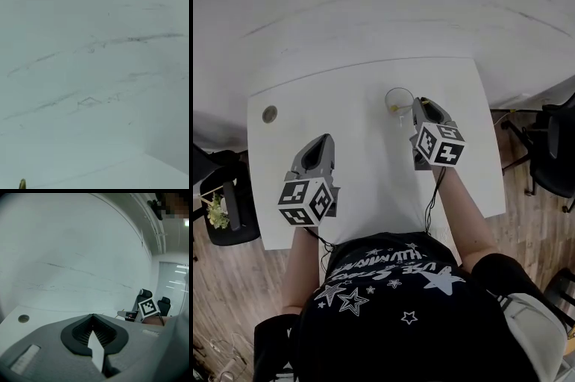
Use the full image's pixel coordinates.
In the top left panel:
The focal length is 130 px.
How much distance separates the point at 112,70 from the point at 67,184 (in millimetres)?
325

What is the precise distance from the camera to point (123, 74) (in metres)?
0.39

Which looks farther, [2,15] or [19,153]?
[2,15]

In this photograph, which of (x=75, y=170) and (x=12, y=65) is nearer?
(x=12, y=65)

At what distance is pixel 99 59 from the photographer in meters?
0.36

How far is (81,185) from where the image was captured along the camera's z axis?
0.30m

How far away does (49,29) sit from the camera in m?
0.33

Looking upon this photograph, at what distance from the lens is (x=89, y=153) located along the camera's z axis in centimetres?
32.6

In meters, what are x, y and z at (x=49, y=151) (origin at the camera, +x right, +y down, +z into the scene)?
(-0.102, 0.139, 0.288)

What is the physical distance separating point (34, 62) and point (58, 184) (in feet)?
1.07

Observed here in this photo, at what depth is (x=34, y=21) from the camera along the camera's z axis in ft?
1.04

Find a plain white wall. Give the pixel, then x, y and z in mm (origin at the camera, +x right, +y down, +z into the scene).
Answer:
(35, 47), at (-134, -126, 309)

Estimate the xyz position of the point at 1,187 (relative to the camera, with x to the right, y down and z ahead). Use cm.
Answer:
(-23.0, 25.2, 22.2)

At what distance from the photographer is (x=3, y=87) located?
26.6cm

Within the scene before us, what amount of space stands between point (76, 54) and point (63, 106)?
137mm

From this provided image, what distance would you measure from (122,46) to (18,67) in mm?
283

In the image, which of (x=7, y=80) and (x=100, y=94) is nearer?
(x=7, y=80)

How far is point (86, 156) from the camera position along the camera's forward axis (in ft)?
1.06
